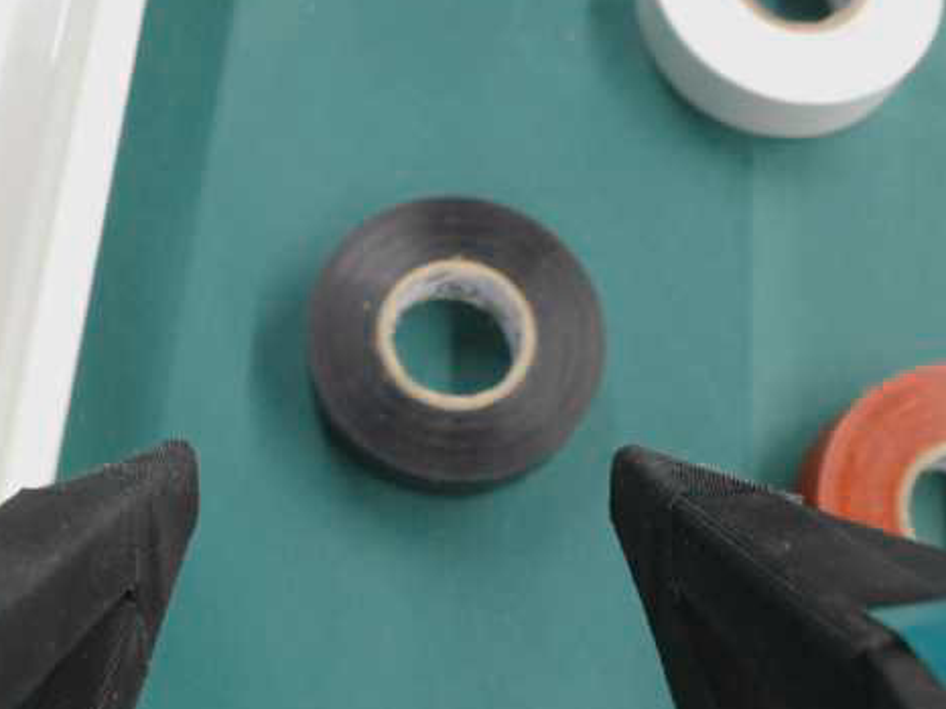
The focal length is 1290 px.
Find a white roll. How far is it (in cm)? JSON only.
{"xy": [772, 76], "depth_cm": 32.3}
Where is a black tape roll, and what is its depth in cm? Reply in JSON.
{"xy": [480, 252], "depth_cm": 30.5}
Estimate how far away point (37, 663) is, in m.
0.117
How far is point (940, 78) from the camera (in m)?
0.348
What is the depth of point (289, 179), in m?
0.326
